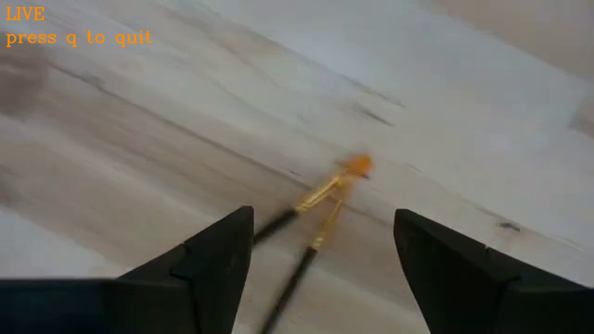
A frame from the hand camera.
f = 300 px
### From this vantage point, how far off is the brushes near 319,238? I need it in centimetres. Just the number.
14.6

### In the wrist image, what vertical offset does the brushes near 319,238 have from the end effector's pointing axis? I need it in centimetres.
down: 2.7

